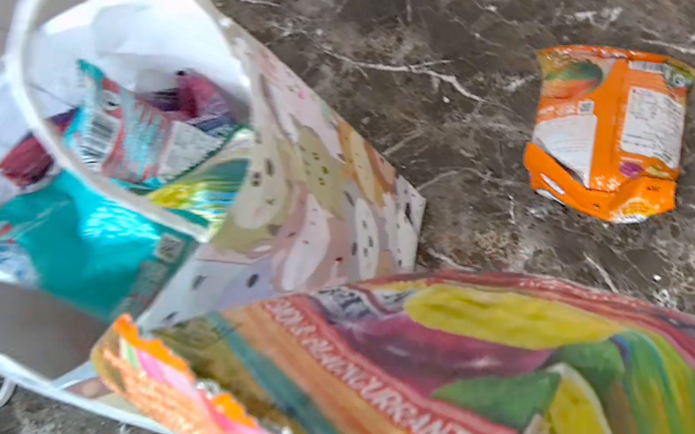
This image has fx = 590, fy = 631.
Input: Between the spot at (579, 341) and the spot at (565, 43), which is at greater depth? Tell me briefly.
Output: My answer is the spot at (565, 43).
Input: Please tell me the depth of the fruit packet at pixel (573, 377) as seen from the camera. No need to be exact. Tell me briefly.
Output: 98 millimeters, roughly.
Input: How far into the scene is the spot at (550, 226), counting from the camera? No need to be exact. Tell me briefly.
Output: Roughly 451 millimeters from the viewpoint.
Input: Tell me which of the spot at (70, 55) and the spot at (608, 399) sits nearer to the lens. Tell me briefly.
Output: the spot at (608, 399)
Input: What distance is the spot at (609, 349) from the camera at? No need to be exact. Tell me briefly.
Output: 106 millimeters or so.
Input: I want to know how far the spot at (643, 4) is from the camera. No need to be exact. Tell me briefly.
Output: I'd say 482 millimeters.
